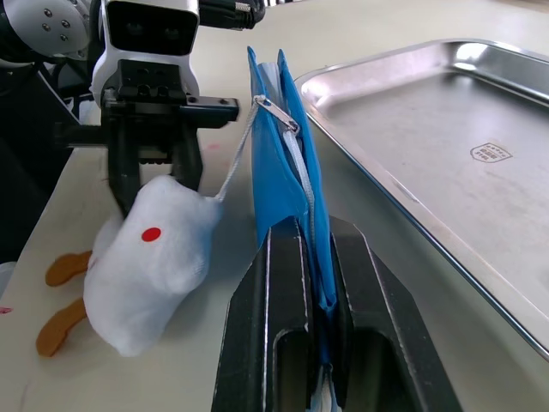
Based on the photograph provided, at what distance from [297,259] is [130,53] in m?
0.169

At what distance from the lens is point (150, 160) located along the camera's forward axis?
197 mm

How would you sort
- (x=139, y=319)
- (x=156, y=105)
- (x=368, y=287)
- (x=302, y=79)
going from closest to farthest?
(x=368, y=287)
(x=139, y=319)
(x=156, y=105)
(x=302, y=79)

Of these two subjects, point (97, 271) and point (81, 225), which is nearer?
point (97, 271)

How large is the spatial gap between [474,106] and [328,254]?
0.267 meters

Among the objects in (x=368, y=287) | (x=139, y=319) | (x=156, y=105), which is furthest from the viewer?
(x=156, y=105)

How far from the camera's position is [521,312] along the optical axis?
0.112 meters

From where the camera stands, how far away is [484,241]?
6.41 inches

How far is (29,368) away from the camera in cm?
14.3

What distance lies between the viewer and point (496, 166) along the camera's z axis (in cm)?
20.7

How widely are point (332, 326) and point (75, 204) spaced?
228mm

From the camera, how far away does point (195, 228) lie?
0.463ft

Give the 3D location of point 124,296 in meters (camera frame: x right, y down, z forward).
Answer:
(-0.056, 0.035, 0.125)

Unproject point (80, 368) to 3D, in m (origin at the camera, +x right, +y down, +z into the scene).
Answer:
(-0.082, 0.069, 0.140)

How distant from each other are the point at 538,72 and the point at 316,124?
208mm

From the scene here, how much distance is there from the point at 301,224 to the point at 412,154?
0.557ft

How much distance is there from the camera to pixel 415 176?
207 mm

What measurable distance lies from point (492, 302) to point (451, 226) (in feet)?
0.196

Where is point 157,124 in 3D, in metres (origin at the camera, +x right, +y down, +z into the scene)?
(-0.066, -0.045, 0.189)

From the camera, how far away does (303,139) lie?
0.106 m

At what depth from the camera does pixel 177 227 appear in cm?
13.7

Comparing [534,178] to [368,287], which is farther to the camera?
[534,178]

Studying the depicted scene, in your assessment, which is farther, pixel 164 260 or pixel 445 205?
pixel 445 205
